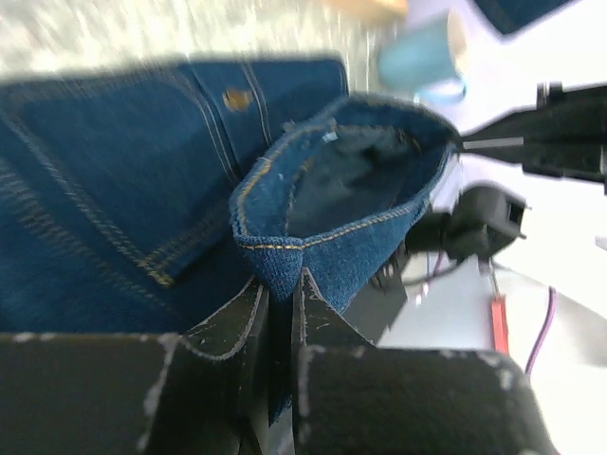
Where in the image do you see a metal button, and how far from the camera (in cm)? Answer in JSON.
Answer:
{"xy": [237, 99], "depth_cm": 31.1}

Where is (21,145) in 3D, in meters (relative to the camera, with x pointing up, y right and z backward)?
(0.045, -0.151, -0.197)

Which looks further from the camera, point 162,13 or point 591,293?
point 591,293

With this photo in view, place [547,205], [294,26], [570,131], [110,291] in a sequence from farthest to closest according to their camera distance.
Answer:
[547,205] > [294,26] > [570,131] > [110,291]

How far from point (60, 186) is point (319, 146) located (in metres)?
0.188

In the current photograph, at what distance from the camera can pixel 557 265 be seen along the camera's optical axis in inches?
16.63

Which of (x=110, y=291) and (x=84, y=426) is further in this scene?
(x=110, y=291)

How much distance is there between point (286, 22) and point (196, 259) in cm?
27.0

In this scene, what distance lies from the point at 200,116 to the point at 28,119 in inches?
4.36

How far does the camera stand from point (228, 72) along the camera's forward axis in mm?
310

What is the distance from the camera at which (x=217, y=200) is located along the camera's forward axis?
28.4 cm

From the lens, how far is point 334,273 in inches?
6.42

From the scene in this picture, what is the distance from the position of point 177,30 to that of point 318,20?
0.196m

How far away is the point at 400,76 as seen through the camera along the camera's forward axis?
50.9 cm

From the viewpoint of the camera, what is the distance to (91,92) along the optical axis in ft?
0.756

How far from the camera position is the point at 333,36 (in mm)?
442

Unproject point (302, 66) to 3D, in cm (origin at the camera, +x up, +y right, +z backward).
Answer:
(16.6, 0.0, -37.7)

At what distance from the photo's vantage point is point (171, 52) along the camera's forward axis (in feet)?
0.923
